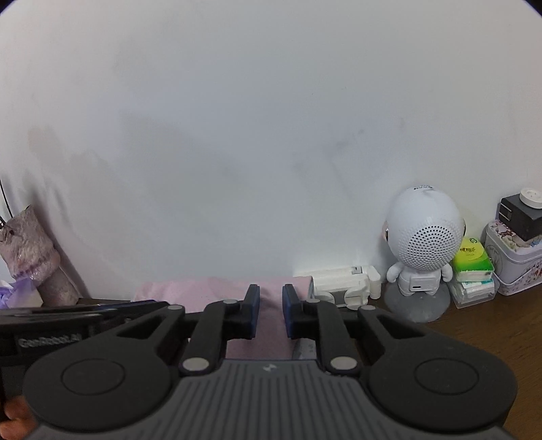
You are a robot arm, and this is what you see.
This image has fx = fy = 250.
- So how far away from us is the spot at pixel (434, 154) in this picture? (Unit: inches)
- About 8.2 in from the camera.
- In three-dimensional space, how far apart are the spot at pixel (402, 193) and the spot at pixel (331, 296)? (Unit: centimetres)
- Approximately 13.1 cm.
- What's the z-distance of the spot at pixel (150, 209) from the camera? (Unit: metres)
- I'd estimate 0.307 m.
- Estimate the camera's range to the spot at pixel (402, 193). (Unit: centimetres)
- 23.4 cm or so.
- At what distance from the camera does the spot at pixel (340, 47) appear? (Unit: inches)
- It's about 7.1 in away.
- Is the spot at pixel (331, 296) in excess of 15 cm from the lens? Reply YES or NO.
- YES.
